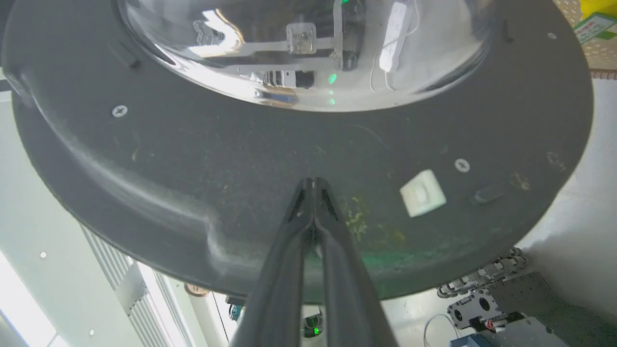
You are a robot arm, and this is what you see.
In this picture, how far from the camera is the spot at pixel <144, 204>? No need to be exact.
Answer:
12 centimetres.
